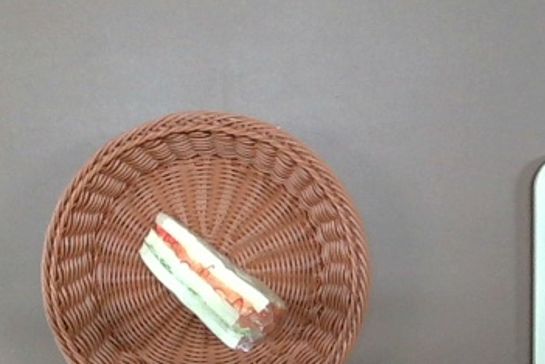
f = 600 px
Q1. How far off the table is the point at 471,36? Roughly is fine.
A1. Its height is 0 cm.

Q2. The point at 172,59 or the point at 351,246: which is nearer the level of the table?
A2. The point at 172,59 is lower.

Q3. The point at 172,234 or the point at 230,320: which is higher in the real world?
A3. The point at 230,320 is higher.

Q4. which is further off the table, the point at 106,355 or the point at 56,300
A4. It's the point at 56,300.

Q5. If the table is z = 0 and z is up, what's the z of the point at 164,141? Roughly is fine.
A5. It's 4 cm up.

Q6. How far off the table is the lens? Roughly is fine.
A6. The camera is at 59 cm.

